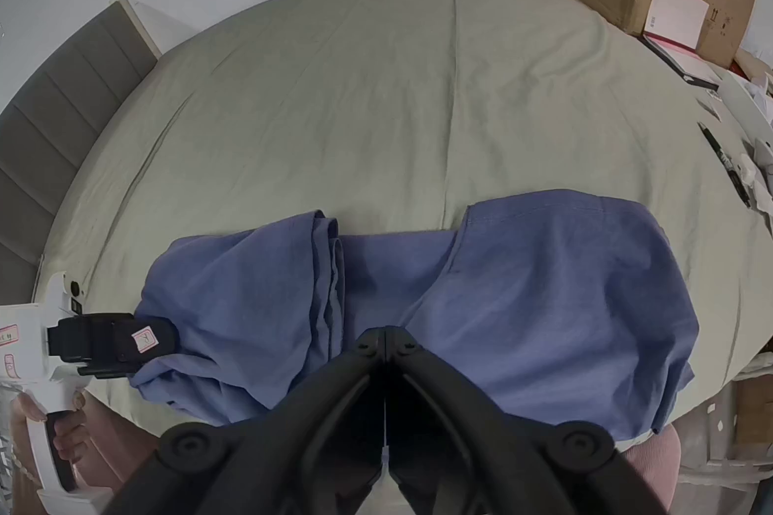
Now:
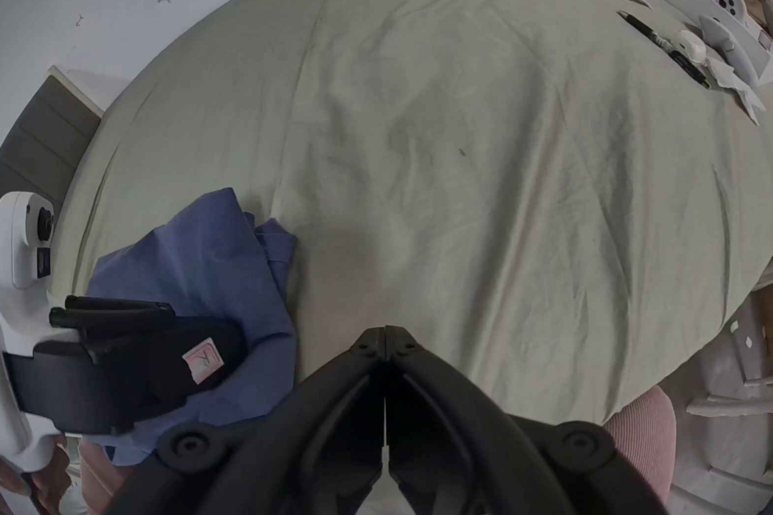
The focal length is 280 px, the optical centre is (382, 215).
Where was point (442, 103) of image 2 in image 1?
[582, 177]
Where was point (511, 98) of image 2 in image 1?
[628, 188]
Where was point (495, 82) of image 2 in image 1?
[618, 171]
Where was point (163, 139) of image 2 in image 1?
[264, 109]
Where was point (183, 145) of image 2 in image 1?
[298, 124]
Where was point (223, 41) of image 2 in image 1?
[331, 26]
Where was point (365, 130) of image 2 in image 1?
[524, 182]
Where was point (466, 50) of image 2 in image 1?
[596, 132]
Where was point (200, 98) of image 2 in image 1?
[315, 79]
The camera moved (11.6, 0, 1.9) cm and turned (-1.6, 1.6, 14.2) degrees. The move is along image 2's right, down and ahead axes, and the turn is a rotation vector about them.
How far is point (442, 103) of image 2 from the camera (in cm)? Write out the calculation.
Same point in image 1: (582, 177)
Lens distortion: too large to triangulate
Estimated depth ≈ 19.4 cm
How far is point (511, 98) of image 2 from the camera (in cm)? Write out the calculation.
Same point in image 1: (628, 188)
Lens distortion: too large to triangulate
Estimated depth ≈ 18.0 cm
